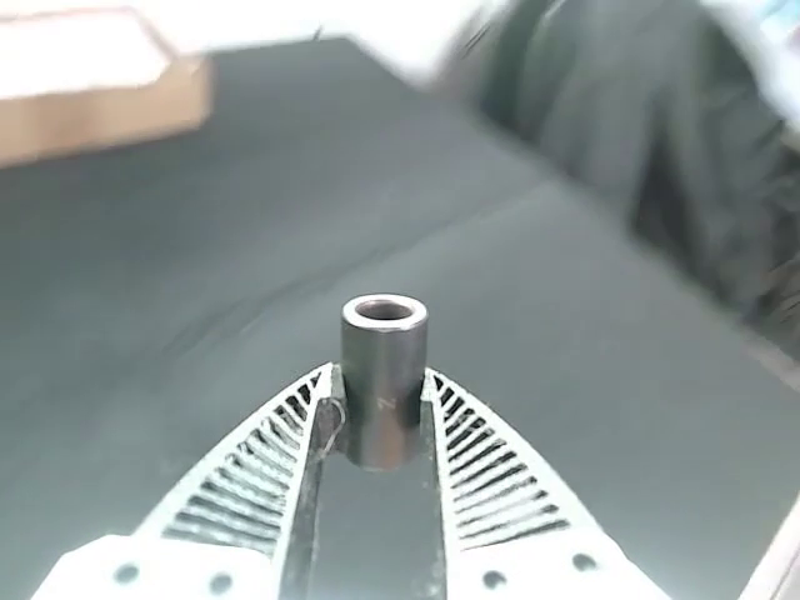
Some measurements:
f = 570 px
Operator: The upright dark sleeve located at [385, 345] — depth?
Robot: 122 mm.
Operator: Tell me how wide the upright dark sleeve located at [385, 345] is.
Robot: 18 mm.
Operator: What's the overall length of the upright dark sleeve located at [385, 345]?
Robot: 41 mm.
